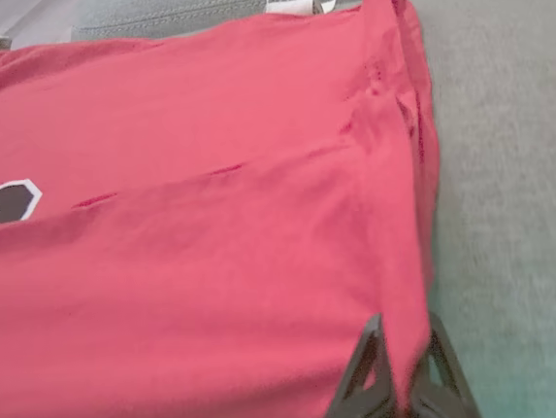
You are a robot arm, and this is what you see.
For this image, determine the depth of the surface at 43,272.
15.9cm
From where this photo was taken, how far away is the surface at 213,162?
17.9cm
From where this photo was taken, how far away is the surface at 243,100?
20.9cm
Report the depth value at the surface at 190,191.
16.3cm
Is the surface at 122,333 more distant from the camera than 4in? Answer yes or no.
yes
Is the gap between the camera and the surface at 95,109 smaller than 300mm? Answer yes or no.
yes
